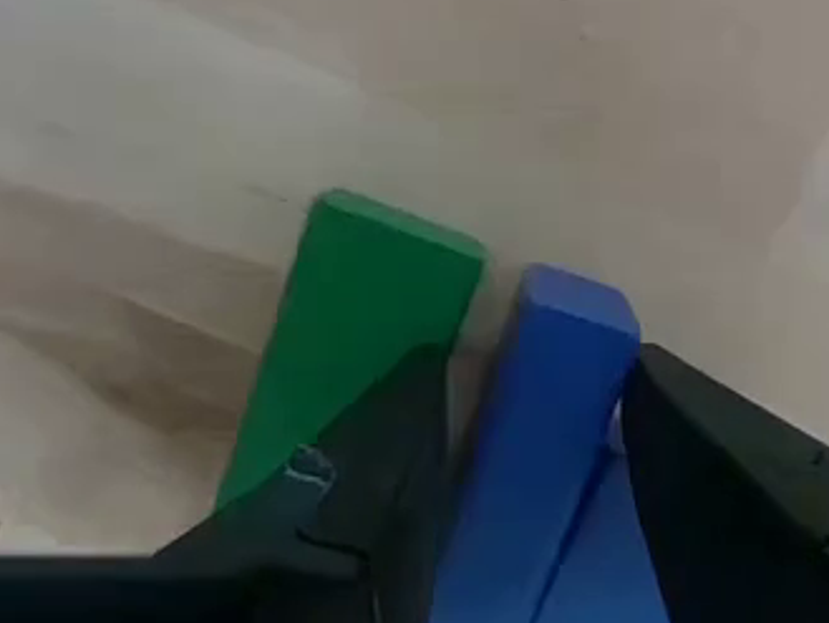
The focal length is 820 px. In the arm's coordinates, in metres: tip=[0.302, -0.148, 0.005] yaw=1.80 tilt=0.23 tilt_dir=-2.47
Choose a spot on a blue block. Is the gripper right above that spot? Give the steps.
Blue block: pixel (540, 392)
Spot straight below the gripper: (553, 386)
Gap right in the image ≈ -0.001 m
Gap up in the image ≈ 0.001 m
Image right, in the arm's axes = (cos(yaw), sin(yaw)) = (cos(1.80), sin(1.80)) = (-0.227, 0.974)
Image up, in the arm's axes = (-sin(yaw), cos(yaw)) = (-0.974, -0.227)
Move = gap right × image right + gap up × image up = -0.001 × (-0.227, 0.974) + 0.001 × (-0.974, -0.227) = (-0.001, -0.001) m
Goal = tip + move = (0.302, -0.148) + (-0.001, -0.001) = (0.301, -0.149) m
Distance to move = √((-0.001)² + (-0.001)²) = 0.001 m
Lined up (within 0.02 m)? 0.001 < 0.02, so yes
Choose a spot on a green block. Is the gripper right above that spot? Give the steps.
Green block: pixel (366, 314)
Spot straight below the gripper: (553, 386)
Gap right in the image ≈ -0.025 m
Gap up in the image ≈ 0.009 m
Image right, in the arm's axes = (cos(yaw), sin(yaw)) = (cos(1.80), sin(1.80)) = (-0.227, 0.974)
Image up, in the arm's axes = (-sin(yaw), cos(yaw)) = (-0.974, -0.227)
Move = gap right × image right + gap up × image up = -0.025 × (-0.227, 0.974) + 0.009 × (-0.974, -0.227) = (-0.003, -0.026) m
Goal = tip + move = (0.302, -0.148) + (-0.003, -0.026) = (0.299, -0.174) m
Distance to move = √((-0.003)² + (-0.026)²) = 0.026 m
Lined up (within 0.02 m)? 0.026 ≥ 0.02, so no
